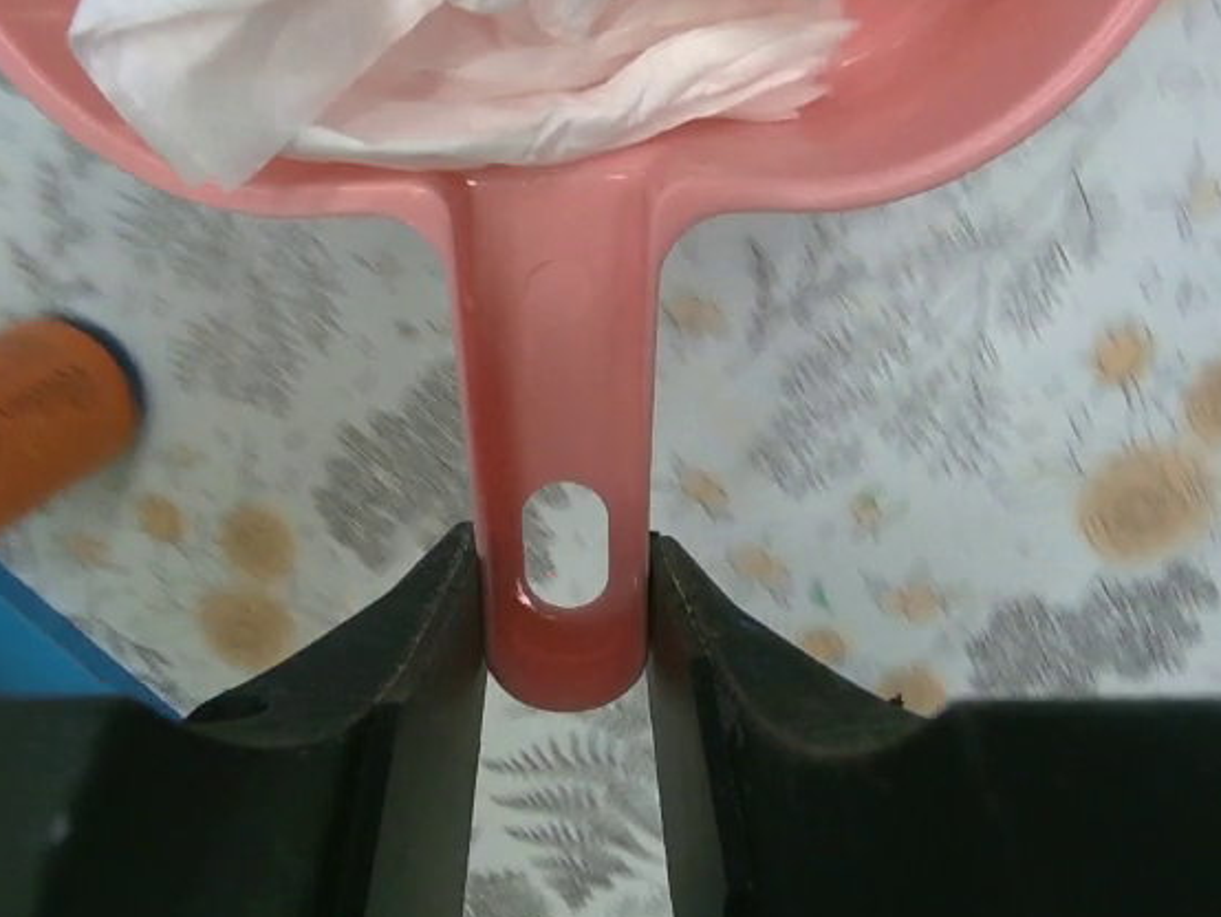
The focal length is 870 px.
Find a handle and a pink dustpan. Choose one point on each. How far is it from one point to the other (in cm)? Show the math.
Handle: at (556, 272), depth ≈ 11.0 cm
Pink dustpan: at (962, 56), depth ≈ 10.4 cm
Difference across the image ≈ 5.6 cm
Depth difference = 11.0 - 10.4 = 0.6 cm
Straight-line distance = sqrt(difference across the image^2 + depth difference^2) = sqrt(5.6^2 + 0.6^2) = 5.6 cm
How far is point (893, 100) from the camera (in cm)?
10.7
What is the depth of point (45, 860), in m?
0.031
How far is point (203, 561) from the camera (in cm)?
33.0
